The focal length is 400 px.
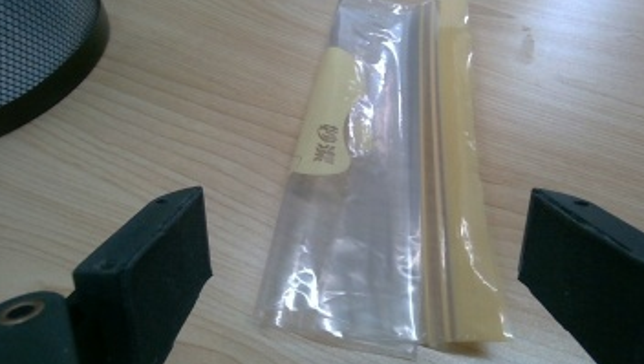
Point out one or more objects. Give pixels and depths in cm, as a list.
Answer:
- packet [394,194]: 18.6 cm

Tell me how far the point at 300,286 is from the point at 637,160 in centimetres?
18.0

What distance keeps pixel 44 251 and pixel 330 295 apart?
0.431ft

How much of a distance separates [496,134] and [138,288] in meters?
0.195

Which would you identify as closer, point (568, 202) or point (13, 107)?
point (568, 202)

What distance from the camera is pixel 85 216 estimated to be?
19.1cm

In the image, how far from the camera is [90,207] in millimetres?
194

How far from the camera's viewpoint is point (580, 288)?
77mm

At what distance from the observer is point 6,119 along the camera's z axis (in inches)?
8.73

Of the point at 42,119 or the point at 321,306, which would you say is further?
the point at 42,119

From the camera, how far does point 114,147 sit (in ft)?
0.712

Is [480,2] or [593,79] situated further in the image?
[480,2]

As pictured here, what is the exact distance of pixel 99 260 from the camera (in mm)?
66

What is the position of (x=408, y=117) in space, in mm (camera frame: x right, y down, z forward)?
(47, -34, 214)

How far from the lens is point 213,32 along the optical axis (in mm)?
277

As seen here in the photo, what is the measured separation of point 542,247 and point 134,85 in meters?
0.241

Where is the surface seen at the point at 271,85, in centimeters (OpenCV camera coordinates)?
(-3.0, -5.9, 24.2)

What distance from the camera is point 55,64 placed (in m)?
0.233
